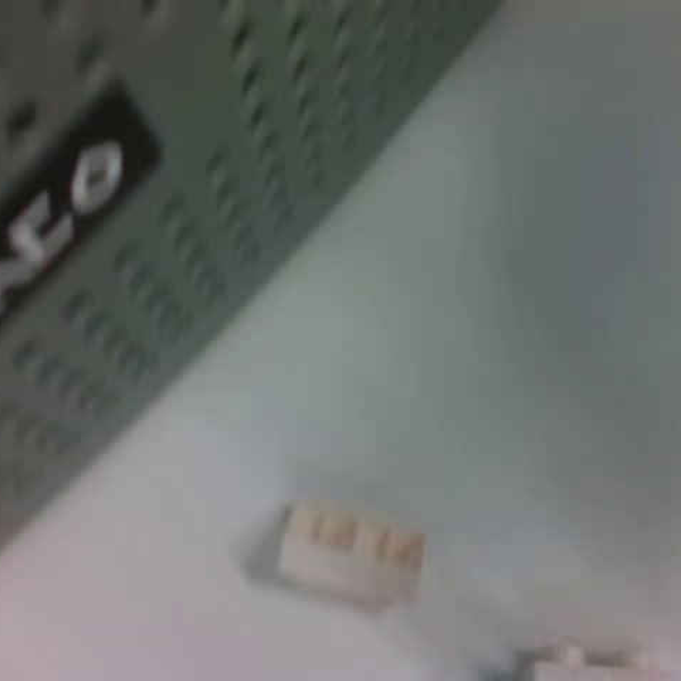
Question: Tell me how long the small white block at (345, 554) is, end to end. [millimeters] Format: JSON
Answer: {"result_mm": 31}

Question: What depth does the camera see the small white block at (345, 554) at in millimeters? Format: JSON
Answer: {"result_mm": 192}

